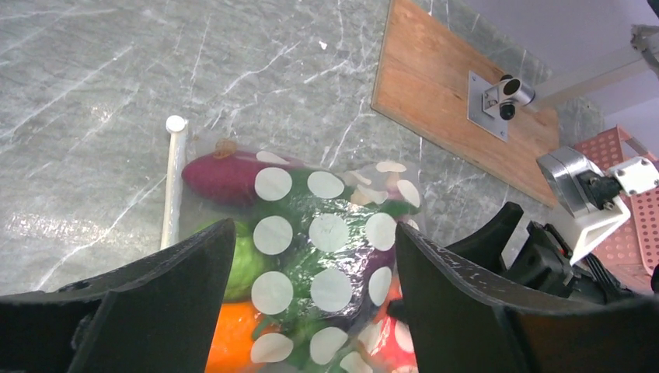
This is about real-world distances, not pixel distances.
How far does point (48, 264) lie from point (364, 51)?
43.0 centimetres

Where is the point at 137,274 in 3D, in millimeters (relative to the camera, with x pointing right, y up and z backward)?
(-48, -22, -84)

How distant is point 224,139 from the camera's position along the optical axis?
0.346 meters

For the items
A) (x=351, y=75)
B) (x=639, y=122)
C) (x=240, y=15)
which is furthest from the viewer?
(x=639, y=122)

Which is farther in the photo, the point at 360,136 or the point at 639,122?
the point at 639,122

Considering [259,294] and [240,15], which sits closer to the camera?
[259,294]

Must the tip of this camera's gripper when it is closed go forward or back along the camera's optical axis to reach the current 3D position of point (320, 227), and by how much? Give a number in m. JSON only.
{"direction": "forward", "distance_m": 0.100}

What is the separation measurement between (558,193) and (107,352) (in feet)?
0.843

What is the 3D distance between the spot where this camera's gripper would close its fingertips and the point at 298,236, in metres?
0.099

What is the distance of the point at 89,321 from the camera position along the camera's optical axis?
0.194 ft

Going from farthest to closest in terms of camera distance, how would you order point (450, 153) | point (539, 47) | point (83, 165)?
1. point (539, 47)
2. point (450, 153)
3. point (83, 165)

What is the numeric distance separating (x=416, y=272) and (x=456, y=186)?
16.83 inches

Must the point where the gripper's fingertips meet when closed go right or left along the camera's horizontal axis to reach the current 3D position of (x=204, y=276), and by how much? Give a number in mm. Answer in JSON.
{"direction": "left", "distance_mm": 36}

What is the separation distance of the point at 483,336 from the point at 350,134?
37.7cm

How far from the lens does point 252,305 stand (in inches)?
9.20

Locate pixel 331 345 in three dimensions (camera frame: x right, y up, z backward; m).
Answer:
(0.002, -0.114, -0.243)

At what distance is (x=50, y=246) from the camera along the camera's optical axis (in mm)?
260

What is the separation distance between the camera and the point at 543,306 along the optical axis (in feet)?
0.195

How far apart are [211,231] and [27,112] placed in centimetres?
26.5

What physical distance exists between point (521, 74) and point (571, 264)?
59.4cm

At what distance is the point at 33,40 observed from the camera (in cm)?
28.5

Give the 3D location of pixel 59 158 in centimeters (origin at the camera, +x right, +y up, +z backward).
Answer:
(-22.3, 2.5, -27.5)

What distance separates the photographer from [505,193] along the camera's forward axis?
1.852 feet

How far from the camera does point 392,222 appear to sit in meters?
0.266

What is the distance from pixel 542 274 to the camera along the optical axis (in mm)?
208

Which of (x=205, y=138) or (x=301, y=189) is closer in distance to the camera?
(x=301, y=189)

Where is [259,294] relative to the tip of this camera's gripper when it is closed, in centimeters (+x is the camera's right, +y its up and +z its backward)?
(-4.3, -5.7, -8.6)
